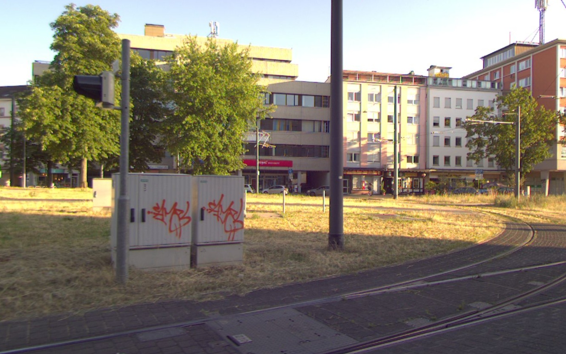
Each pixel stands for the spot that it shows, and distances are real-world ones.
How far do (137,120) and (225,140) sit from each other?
9.36 meters

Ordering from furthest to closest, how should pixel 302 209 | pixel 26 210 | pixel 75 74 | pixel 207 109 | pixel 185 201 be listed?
pixel 207 109 > pixel 75 74 > pixel 302 209 > pixel 26 210 > pixel 185 201

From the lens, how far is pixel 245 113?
44.3m

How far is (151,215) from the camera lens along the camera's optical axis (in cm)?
640

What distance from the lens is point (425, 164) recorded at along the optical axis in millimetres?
65439

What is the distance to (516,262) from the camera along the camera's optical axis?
7939 millimetres

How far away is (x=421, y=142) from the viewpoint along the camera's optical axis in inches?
2575

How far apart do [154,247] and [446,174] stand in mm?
65866

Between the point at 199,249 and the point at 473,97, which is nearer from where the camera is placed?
the point at 199,249

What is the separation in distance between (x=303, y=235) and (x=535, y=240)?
6.23 meters

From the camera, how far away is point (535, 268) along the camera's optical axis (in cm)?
732

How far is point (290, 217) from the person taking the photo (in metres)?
13.5

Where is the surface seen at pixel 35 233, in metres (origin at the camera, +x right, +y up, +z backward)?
(-5.04, -1.11, -8.65)

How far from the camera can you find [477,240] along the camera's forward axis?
34.5 ft

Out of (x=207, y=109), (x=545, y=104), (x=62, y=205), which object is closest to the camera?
(x=62, y=205)

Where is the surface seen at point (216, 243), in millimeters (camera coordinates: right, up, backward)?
(-1085, -1038, -6901)

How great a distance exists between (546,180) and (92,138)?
6881 centimetres

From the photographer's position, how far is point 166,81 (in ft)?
136

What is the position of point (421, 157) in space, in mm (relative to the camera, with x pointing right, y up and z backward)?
(21564, 2888, -65370)

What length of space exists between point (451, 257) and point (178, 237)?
5.29 m

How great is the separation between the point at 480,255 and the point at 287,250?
4020 mm

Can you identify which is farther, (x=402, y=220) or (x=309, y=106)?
(x=309, y=106)

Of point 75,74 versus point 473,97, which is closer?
point 75,74
